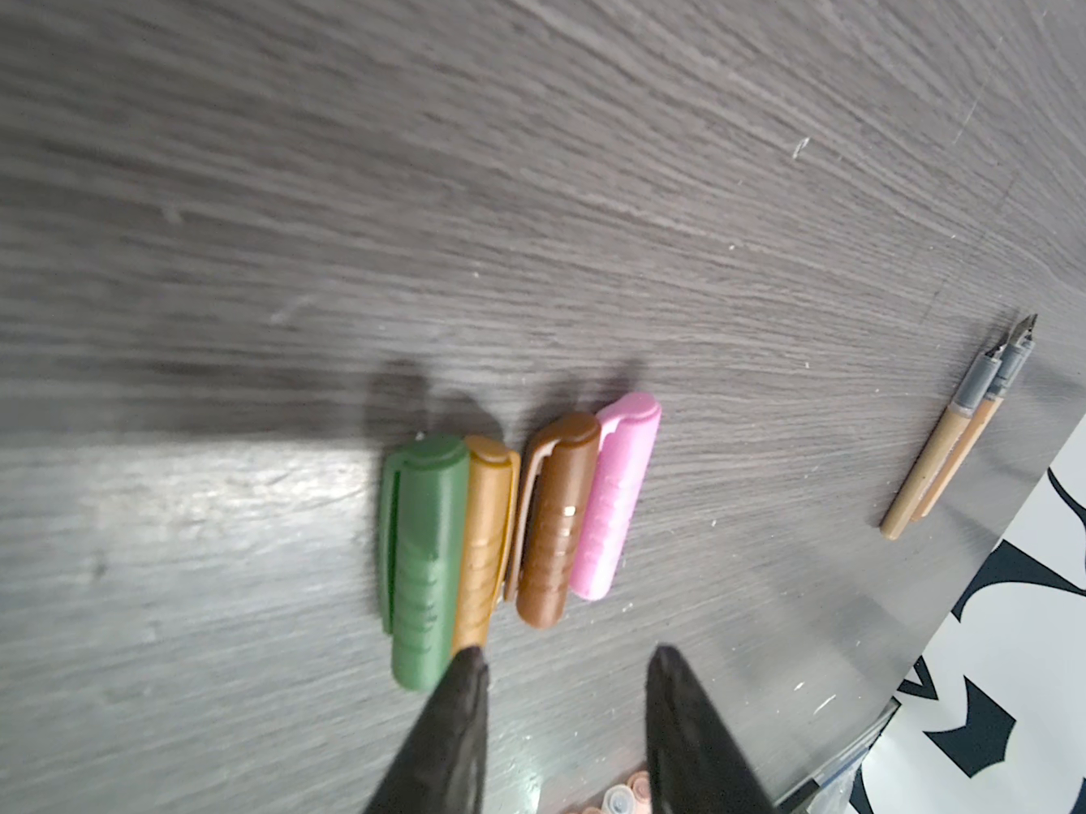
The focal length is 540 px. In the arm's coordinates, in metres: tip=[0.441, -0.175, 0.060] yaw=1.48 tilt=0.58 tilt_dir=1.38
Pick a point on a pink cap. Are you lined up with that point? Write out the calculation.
Pink cap: at (633, 415)
Where the gripper would land: (474, 555)
Gap right in the picture ≈ 0.045 m
Gap up in the picture ≈ 0.016 m
Picture right, in the arm's axes = (cos(yaw), sin(yaw)) = (cos(1.48), sin(1.48)) = (0.091, 0.996)
Picture up, in the arm's axes = (-sin(yaw), cos(yaw)) = (-0.996, 0.091)
Move = gap right × picture right + gap up × picture up = 0.045 × (0.091, 0.996) + 0.016 × (-0.996, 0.091) = (-0.012, 0.046) m
New position = tip + move = (0.441, -0.175) + (-0.012, 0.046) = (0.429, -0.129) m
Distance to move = √((-0.012)² + 0.046²) = 0.048 m
Lined up (within 0.02 m)? 0.048 ≥ 0.02, so no
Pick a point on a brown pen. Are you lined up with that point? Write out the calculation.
Brown pen: at (562, 449)
Where the gripper would land: (474, 555)
Gap right in the picture ≈ 0.025 m
Gap up in the picture ≈ 0.015 m
Picture right, in the arm's axes = (cos(yaw), sin(yaw)) = (cos(1.48), sin(1.48)) = (0.091, 0.996)
Picture up, in the arm's axes = (-sin(yaw), cos(yaw)) = (-0.996, 0.091)
Move = gap right × picture right + gap up × picture up = 0.025 × (0.091, 0.996) + 0.015 × (-0.996, 0.091) = (-0.013, 0.026) m
New position = tip + move = (0.441, -0.175) + (-0.013, 0.026) = (0.428, -0.149) m
Distance to move = √((-0.013)² + 0.026²) = 0.029 m
Lined up (within 0.02 m)? 0.029 ≥ 0.02, so no
